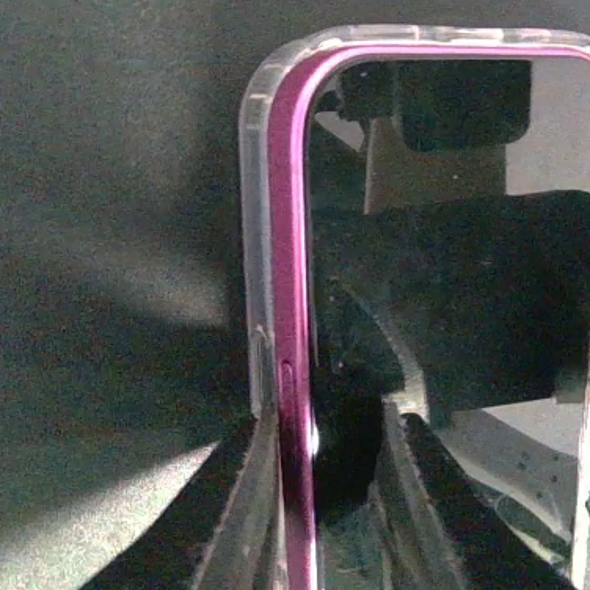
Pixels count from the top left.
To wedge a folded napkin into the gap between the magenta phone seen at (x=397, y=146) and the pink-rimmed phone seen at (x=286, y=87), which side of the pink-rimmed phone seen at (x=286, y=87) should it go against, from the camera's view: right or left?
right

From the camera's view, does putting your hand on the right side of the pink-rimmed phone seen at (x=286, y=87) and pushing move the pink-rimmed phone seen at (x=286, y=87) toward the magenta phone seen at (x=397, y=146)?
no

